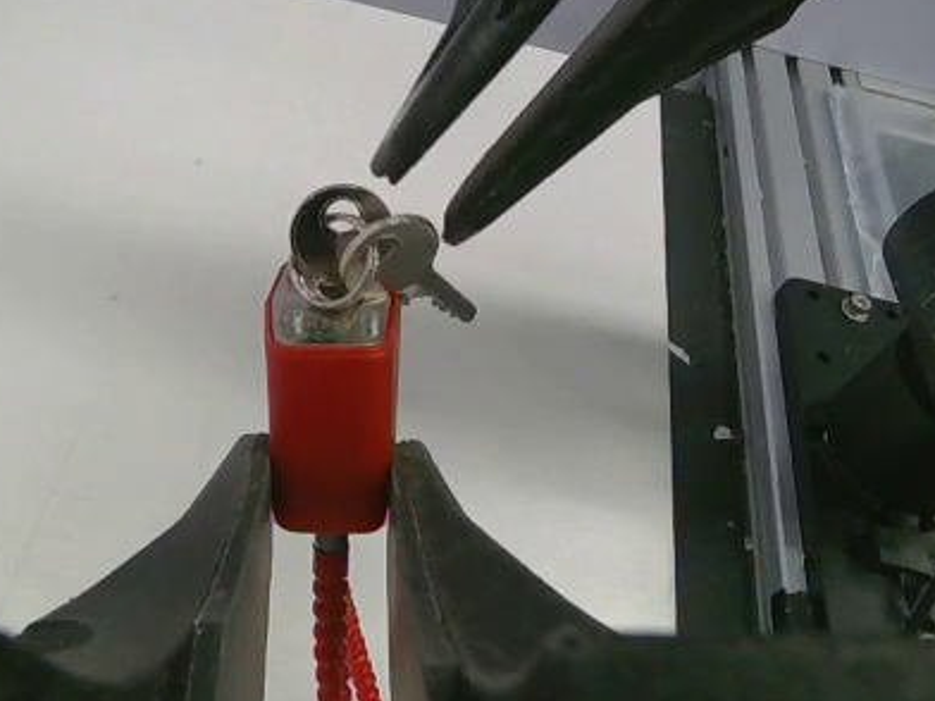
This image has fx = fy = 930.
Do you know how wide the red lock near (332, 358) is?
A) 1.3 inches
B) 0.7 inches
B) 0.7 inches
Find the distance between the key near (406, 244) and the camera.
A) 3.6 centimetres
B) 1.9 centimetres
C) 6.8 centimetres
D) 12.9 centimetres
D) 12.9 centimetres
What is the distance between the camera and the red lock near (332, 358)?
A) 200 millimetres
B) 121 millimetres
B) 121 millimetres
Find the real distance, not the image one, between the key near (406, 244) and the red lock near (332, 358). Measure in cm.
2.0 centimetres
